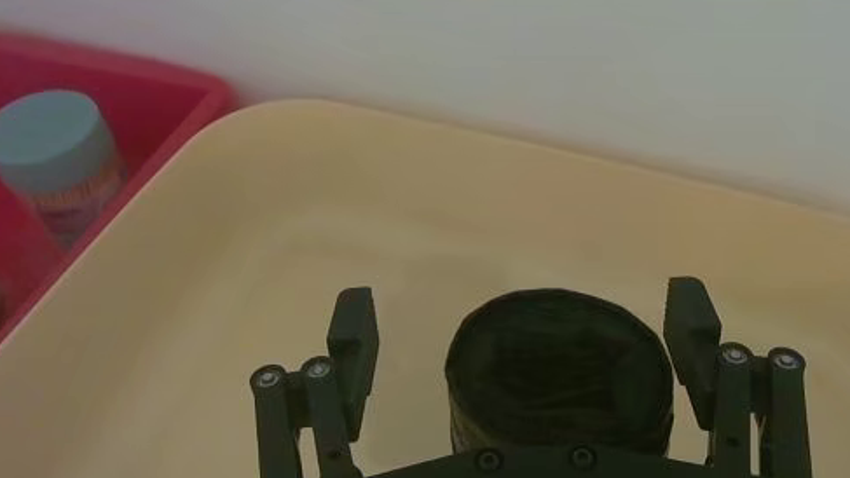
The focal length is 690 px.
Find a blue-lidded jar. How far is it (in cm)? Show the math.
Pixel: (46, 142)
Edge pixels: (18, 192), (101, 115)
Span in pixels = √((101 − 18)² + (192 − 115)²) = 113 px
Physical span ≈ 4.9 cm
Distance = focal length × physical span ÷ span in pixels = 690 × 4.9 ÷ 113 = 29.9 cm
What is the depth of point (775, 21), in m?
0.259
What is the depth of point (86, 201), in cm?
31.7
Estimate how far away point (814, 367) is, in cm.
32.6
